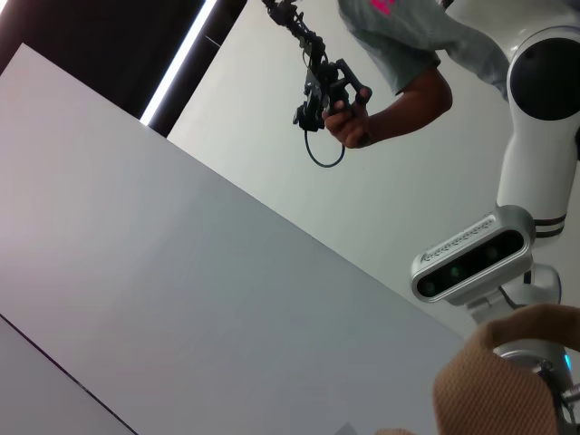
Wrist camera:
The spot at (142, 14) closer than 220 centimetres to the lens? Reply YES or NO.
NO
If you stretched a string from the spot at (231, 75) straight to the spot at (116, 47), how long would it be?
Roughly 128.4 centimetres
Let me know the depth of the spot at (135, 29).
Roughly 350.5 centimetres
